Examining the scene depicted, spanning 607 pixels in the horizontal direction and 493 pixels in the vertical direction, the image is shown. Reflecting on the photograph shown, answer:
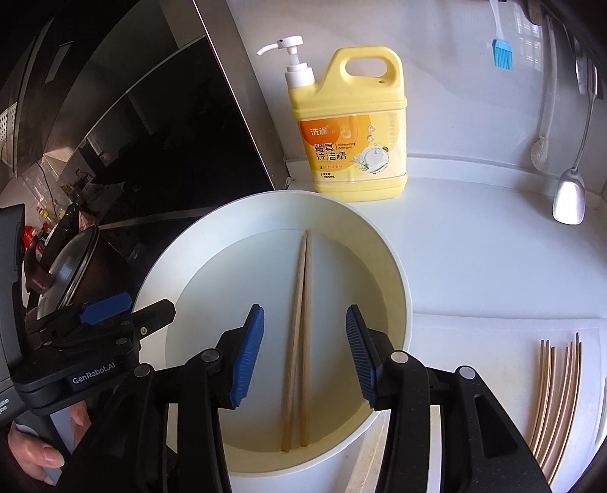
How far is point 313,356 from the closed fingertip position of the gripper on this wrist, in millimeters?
89

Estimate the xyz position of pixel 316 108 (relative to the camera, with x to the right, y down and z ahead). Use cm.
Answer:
(1.2, -16.9, 22.4)

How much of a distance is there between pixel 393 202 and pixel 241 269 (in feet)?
0.768

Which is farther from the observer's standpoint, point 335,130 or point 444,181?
point 444,181

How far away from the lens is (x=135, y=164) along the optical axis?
35.8 cm

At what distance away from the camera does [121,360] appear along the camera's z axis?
0.080m

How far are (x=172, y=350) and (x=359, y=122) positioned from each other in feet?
1.144

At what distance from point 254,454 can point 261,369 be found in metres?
0.086

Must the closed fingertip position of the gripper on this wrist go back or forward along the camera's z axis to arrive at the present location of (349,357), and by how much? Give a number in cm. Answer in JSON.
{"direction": "forward", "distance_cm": 6.4}

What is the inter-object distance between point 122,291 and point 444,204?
0.470 m

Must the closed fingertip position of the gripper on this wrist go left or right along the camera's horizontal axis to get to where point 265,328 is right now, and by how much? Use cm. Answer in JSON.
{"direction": "left", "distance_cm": 4.2}

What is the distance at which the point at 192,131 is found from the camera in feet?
0.930

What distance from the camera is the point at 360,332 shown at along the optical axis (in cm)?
9.3

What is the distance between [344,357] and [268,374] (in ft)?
0.237

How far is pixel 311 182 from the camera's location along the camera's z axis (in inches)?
15.57

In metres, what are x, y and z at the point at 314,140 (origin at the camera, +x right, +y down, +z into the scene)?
(0.012, -0.145, 0.261)

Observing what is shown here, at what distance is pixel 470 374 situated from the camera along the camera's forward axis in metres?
0.061

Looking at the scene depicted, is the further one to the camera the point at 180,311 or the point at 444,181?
the point at 444,181

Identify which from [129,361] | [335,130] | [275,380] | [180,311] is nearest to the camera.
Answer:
[129,361]

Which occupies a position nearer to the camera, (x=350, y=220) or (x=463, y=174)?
(x=350, y=220)

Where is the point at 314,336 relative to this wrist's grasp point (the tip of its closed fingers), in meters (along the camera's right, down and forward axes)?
(0.008, 0.037, 0.083)

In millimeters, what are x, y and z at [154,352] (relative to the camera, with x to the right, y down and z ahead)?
(-179, 110, 219)

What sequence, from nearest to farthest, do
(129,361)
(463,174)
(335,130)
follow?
1. (129,361)
2. (335,130)
3. (463,174)

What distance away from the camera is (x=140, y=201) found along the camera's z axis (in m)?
0.455

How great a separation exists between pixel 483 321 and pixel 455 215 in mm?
162

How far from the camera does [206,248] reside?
0.976 feet

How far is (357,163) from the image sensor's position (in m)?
0.276
